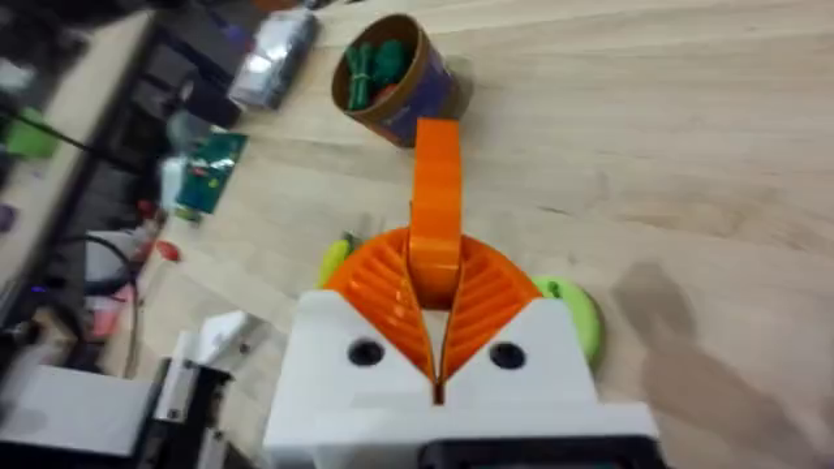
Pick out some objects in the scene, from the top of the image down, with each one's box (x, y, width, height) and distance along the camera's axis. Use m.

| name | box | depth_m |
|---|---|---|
| silver plastic package | [229, 8, 90, 100] | 0.857 |
| green plastic object | [371, 40, 41, 50] | 0.576 |
| green plastic object | [345, 43, 28, 68] | 0.588 |
| green plastic object | [5, 108, 54, 51] | 1.764 |
| green plastic object | [177, 133, 71, 81] | 0.896 |
| green plastic object | [318, 232, 43, 57] | 0.560 |
| small red object | [155, 241, 26, 21] | 0.852 |
| green plastic object | [532, 276, 71, 91] | 0.390 |

